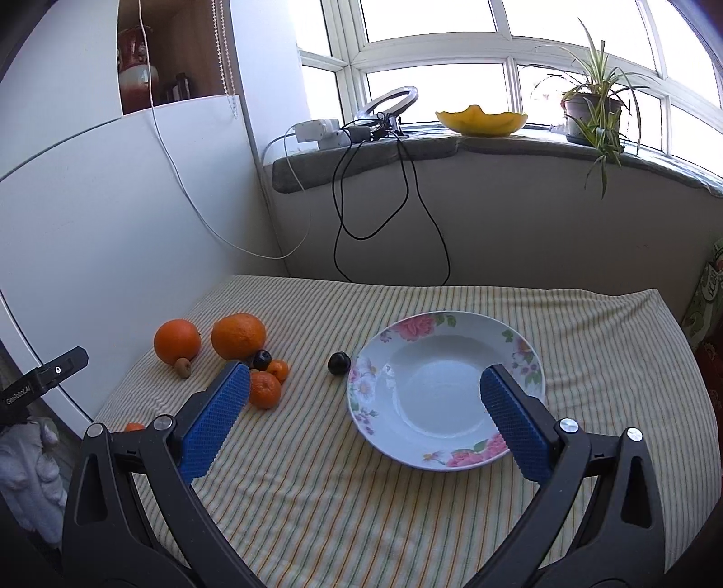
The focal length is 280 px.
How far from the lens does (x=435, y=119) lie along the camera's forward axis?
1.073 meters

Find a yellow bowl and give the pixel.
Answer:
(481, 119)

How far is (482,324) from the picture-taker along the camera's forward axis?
276 millimetres

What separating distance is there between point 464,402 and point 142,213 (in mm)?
544

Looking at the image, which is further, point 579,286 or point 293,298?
point 579,286

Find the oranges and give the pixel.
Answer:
(238, 335)

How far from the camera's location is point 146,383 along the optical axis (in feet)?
1.008

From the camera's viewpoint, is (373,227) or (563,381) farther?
(373,227)

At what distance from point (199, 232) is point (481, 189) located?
55.7 cm

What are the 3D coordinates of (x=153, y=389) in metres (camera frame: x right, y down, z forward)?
(-0.303, 0.149, 0.297)

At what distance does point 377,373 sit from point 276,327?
0.616ft

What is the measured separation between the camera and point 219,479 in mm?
189

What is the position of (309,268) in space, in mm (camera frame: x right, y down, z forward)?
(-140, -46, 713)

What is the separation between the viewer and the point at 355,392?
0.770 feet

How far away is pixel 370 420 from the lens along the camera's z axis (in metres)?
0.212

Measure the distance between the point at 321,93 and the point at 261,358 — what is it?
1073 mm

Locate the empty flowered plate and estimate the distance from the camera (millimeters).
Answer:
[519, 353], 234 millimeters

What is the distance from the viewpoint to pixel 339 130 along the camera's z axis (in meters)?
0.547

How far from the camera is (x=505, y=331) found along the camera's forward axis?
0.258 meters

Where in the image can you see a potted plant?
[592,112]

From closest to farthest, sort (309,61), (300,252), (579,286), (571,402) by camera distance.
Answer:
1. (571,402)
2. (579,286)
3. (300,252)
4. (309,61)
